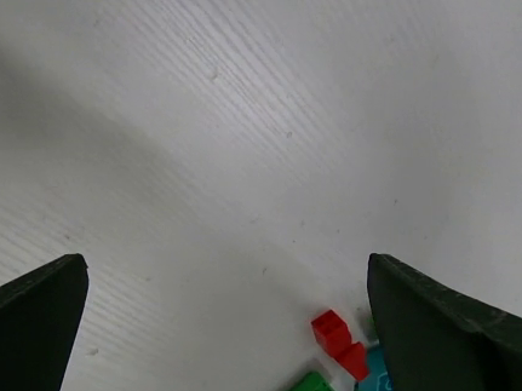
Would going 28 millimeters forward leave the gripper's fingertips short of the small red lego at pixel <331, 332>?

yep

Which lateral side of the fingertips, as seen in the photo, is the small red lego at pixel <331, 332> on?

right

